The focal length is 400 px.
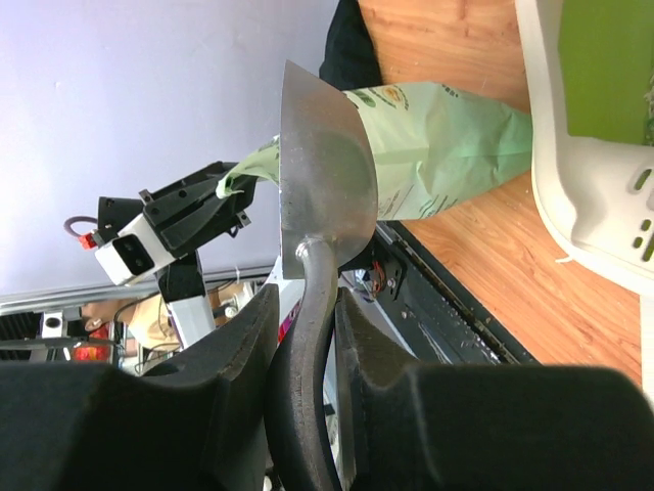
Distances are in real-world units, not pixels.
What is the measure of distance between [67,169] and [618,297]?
0.832 meters

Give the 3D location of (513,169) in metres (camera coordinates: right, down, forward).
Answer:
(0.165, -0.064, 0.344)

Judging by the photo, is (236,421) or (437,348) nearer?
(236,421)

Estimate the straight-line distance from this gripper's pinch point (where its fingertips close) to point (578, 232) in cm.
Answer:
17.7

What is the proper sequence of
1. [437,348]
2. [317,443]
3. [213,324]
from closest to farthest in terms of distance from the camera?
[317,443] → [437,348] → [213,324]

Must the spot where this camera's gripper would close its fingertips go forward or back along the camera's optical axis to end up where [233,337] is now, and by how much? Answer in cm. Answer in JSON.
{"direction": "back", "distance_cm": 5.6}

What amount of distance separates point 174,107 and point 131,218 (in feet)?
1.174

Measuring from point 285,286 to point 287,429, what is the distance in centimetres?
46.5

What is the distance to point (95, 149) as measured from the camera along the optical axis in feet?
2.369

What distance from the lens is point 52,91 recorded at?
0.652 m

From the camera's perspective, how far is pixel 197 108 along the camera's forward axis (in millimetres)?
748

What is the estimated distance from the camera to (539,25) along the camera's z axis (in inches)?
8.24

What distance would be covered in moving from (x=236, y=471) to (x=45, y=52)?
2.534 ft

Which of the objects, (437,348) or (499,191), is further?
(437,348)

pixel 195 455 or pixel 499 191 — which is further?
pixel 499 191

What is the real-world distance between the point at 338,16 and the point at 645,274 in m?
0.601

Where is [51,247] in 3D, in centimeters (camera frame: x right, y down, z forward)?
(-54.3, 0.8, 78.5)

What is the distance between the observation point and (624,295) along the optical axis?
302 mm

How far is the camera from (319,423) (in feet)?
0.313

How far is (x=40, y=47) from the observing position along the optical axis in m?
0.617

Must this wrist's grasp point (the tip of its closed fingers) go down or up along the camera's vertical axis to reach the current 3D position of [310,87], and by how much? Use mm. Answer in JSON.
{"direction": "up", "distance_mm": 83}

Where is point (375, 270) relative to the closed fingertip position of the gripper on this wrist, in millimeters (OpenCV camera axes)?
(92, 26, 511)

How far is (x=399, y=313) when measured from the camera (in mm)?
613

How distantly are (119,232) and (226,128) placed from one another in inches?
16.57

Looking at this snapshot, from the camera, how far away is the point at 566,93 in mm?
225

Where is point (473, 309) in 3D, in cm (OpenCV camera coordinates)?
(17.8, 7.9, 47.1)

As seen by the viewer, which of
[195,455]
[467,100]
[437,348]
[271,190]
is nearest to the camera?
[195,455]
